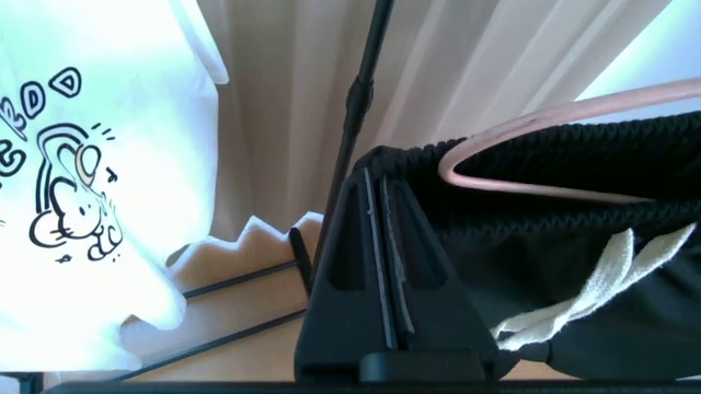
[INFO] camera range to pixel column 223, row 369: 1.057 m.
[INFO] pixel column 234, row 347 range from camera: 1.098 m.
[INFO] pixel column 121, row 163 depth: 0.507 m.
[INFO] distance from pixel column 121, row 163 to pixel column 223, row 369: 0.787 m.
